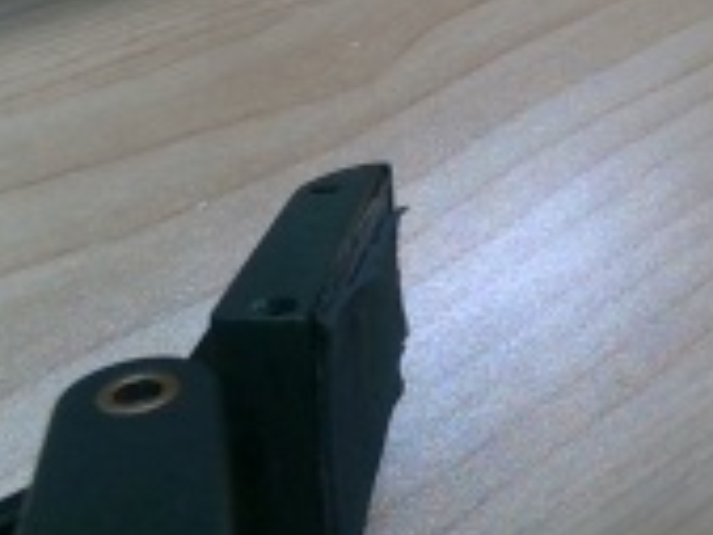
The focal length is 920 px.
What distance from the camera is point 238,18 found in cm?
15.7

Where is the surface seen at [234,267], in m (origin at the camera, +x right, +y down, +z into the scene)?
(-0.017, 0.000, 0.137)

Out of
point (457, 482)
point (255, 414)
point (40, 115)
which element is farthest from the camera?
point (40, 115)

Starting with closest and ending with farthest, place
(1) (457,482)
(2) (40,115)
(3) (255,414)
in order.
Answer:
(3) (255,414)
(1) (457,482)
(2) (40,115)

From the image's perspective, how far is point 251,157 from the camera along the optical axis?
14.5cm

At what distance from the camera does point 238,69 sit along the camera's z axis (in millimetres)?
153

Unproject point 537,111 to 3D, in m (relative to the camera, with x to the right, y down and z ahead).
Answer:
(0.031, -0.027, 0.154)

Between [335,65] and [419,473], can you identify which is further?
[335,65]

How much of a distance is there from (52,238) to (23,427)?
0.088ft

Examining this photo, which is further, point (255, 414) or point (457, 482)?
point (457, 482)

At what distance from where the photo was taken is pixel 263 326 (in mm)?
78

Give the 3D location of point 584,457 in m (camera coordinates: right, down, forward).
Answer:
(0.032, 0.027, 0.126)

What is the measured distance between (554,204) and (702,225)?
0.03 meters

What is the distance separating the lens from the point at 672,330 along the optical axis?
0.446ft

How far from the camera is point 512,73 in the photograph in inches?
6.17

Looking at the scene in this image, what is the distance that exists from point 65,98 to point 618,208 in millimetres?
87

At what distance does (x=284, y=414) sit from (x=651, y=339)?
0.07 m

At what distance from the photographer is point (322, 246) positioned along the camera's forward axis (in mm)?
89

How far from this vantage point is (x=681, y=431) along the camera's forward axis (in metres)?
0.13

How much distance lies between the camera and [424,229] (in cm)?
14.2

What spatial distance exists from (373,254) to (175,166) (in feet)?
0.19
